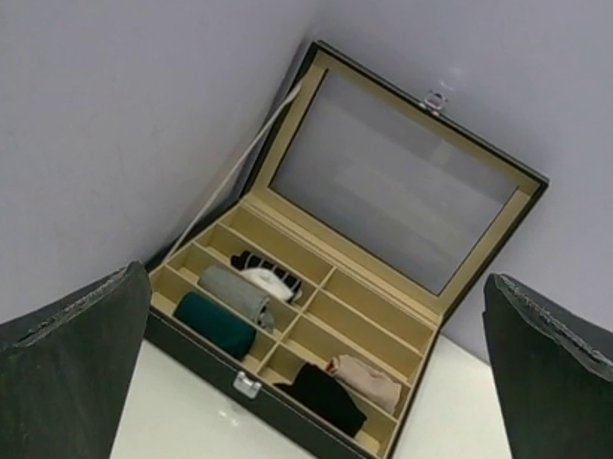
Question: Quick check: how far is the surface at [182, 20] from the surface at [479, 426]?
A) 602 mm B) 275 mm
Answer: A) 602 mm

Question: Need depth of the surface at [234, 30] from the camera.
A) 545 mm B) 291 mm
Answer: A) 545 mm

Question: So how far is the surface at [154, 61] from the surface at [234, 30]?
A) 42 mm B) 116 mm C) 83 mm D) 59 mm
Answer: B) 116 mm

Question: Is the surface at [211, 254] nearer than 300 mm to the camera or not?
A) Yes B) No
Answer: B) No

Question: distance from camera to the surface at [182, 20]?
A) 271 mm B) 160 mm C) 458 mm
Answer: C) 458 mm

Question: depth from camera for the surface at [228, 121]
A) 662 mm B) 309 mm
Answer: A) 662 mm

